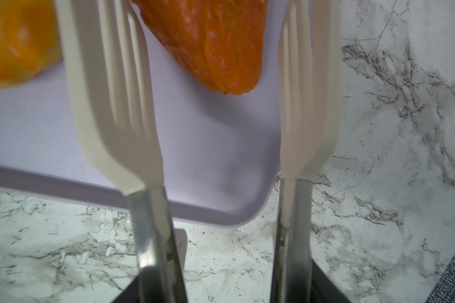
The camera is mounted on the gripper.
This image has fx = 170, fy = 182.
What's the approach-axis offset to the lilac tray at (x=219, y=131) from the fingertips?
Roughly 0.067 m
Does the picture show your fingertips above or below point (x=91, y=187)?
Below
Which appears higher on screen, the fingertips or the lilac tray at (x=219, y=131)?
The lilac tray at (x=219, y=131)
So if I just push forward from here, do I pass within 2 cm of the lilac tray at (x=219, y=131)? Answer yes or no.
No
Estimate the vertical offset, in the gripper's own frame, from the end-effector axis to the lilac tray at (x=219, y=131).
0.034 m up
